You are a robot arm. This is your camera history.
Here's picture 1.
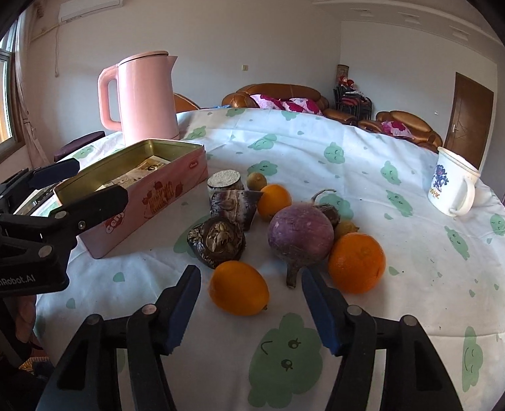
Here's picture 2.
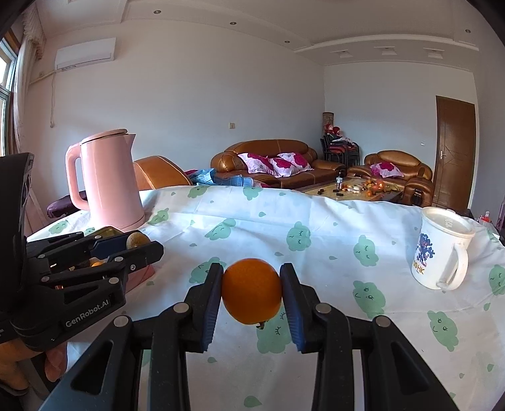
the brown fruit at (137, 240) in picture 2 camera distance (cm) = 16
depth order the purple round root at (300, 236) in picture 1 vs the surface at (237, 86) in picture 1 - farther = surface at (237, 86) in picture 1
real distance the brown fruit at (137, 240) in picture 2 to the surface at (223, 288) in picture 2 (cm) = 10
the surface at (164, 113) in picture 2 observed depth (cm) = 226
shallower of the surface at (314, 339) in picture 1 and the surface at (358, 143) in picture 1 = surface at (314, 339) in picture 1
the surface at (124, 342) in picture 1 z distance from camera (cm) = 5
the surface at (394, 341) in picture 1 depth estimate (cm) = 5
